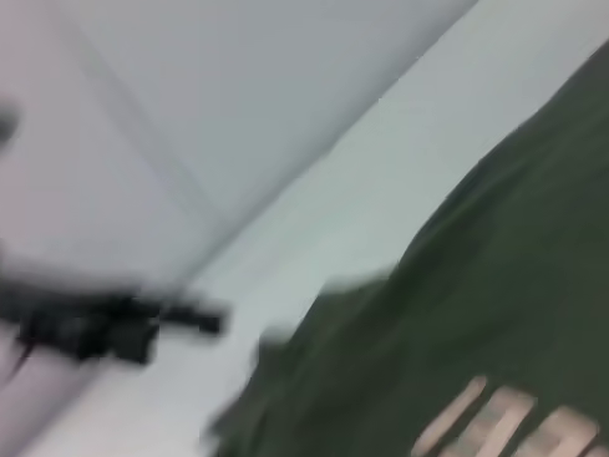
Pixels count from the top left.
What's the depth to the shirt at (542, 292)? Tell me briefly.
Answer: Maybe 467mm.
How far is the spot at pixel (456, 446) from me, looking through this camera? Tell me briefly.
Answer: 416mm from the camera.
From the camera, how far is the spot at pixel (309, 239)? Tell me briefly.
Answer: Around 746mm.
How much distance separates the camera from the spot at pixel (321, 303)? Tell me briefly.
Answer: About 626mm from the camera.
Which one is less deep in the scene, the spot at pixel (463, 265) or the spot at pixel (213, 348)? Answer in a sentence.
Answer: The spot at pixel (463, 265) is the nearer one.
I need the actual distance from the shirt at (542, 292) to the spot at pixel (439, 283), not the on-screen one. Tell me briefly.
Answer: Best guess: 80mm.
